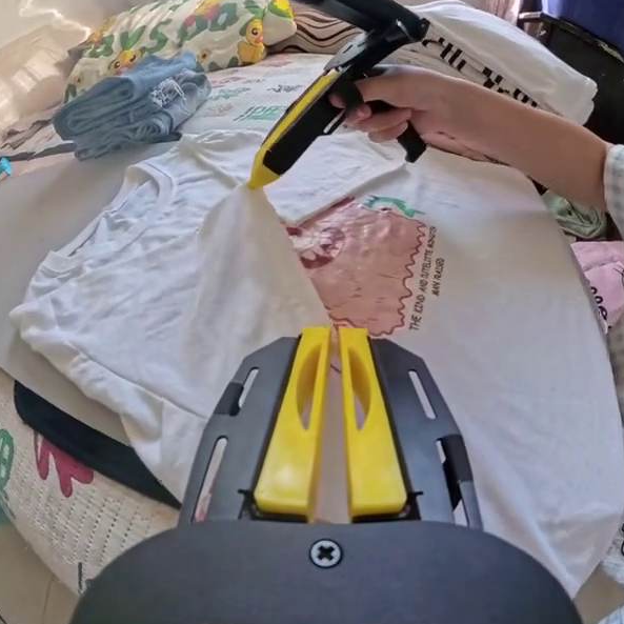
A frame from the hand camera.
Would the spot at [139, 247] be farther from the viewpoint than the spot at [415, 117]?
yes

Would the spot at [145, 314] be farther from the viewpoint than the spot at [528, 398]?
yes

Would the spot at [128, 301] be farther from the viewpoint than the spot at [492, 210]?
no

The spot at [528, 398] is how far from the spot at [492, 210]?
about 26.8 cm

